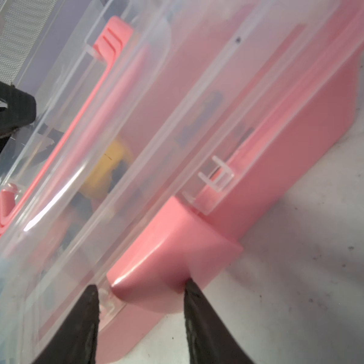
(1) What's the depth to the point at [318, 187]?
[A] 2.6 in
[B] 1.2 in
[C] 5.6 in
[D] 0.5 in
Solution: [C] 5.6 in
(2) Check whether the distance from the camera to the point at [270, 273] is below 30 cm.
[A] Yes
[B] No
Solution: [A] Yes
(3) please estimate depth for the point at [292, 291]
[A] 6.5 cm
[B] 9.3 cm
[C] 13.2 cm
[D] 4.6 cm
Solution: [C] 13.2 cm
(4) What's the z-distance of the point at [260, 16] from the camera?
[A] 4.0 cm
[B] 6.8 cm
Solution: [B] 6.8 cm
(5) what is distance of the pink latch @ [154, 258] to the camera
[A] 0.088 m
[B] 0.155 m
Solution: [A] 0.088 m
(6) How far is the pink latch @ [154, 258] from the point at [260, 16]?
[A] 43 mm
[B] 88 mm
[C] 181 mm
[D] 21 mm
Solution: [B] 88 mm
